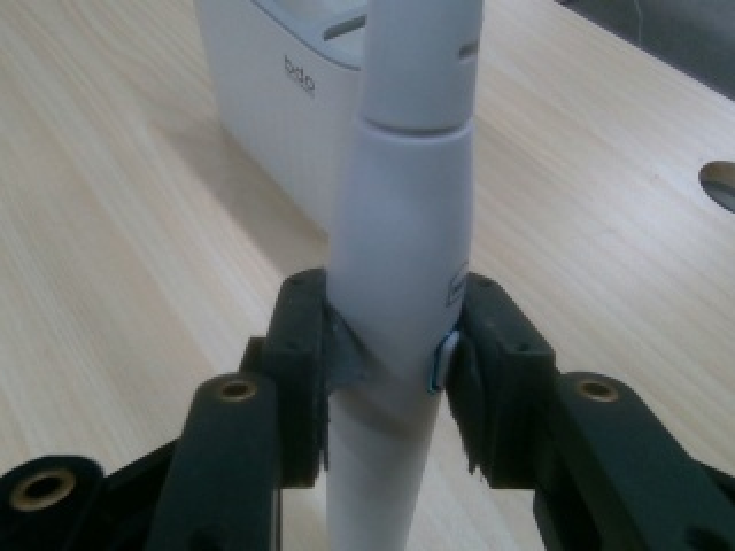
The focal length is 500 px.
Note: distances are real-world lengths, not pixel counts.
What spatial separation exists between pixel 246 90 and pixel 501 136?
0.569ft

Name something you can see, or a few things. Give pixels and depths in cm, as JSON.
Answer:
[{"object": "holder box", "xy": [283, 92], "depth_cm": 21.9}, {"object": "toothbrush handle", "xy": [400, 242], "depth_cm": 7.9}]

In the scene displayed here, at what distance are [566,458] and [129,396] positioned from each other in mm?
207

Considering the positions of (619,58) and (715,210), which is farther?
(619,58)

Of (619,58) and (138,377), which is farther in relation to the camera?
(619,58)

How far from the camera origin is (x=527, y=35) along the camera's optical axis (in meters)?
0.407

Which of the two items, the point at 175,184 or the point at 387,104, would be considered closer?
the point at 387,104

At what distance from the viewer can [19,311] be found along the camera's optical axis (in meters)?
0.236

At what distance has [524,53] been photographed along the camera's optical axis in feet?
1.290

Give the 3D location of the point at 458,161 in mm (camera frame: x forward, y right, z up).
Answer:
(75, 13, 17)

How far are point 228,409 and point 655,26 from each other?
215.6cm

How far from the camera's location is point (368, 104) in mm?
73

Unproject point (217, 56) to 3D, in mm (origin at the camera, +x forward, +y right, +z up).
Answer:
(261, -80, 117)

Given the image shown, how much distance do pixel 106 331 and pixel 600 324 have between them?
24.9 cm

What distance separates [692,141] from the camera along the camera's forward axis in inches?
13.93

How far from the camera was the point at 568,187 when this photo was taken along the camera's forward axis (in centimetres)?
31.8

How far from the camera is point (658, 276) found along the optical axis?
11.28 inches

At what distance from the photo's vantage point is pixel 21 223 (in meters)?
0.263
